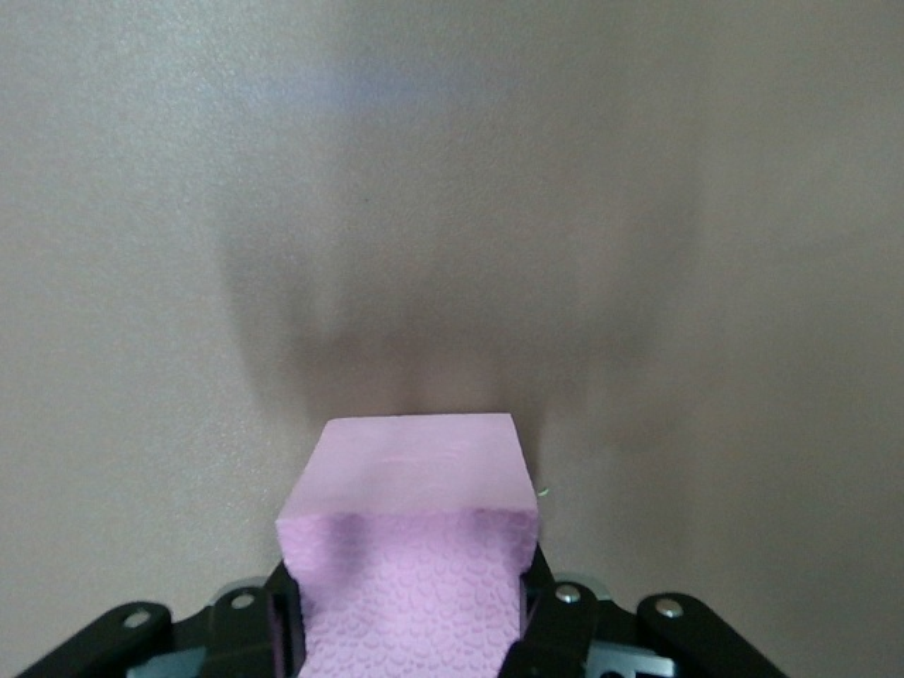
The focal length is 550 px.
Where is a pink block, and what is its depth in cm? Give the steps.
Pixel: (406, 523)
Endpoints: (281, 545), (534, 545)
Size in the image = 534 - 281 = 253 px
Real size ≈ 5.5 cm
Distance = focal length × real size / size in the image = 550 × 5.5 / 253 = 12.0 cm
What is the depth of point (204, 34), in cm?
14.7
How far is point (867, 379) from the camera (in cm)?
20.4
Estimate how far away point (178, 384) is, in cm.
16.9
